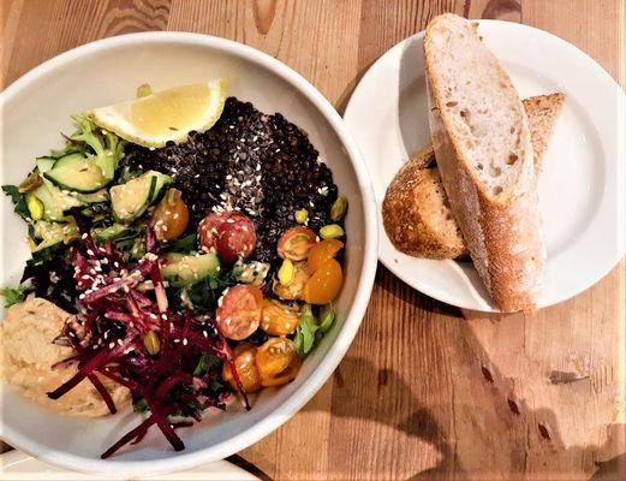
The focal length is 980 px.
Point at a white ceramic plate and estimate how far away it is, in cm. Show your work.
Location: (565, 160)
Edge pixels: (363, 78), (622, 223)
Apparent size = √((622 - 363)² + (223 - 78)²) = 297 px
Physical size ≈ 17.7 cm
Depth = focal length · physical size / apparent size = 980 · 17.7 / 297 = 58.4 cm
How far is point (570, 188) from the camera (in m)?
0.59
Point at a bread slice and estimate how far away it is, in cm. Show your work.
Location: (484, 161)
Edge pixels: (448, 15), (523, 308)
Apparent size = √((523 - 448)² + (308 - 15)²) = 302 px
Physical size ≈ 17.1 cm
Depth = focal length · physical size / apparent size = 980 · 17.1 / 302 = 55.5 cm
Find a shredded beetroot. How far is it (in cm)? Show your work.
Location: (139, 340)
Edge pixels: (79, 223), (190, 425)
Apparent size = √((190 - 79)² + (425 - 223)²) = 230 px
Physical size ≈ 11.8 cm
Depth = focal length · physical size / apparent size = 980 · 11.8 / 230 = 50.3 cm
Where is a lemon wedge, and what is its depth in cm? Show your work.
Location: (165, 113)
Edge pixels: (96, 124), (225, 101)
Apparent size = √((225 - 96)² + (124 - 101)²) = 131 px
Physical size ≈ 7.0 cm
Depth = focal length · physical size / apparent size = 980 · 7.0 / 131 = 52.4 cm
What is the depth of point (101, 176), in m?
0.52
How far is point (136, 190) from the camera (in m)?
0.51
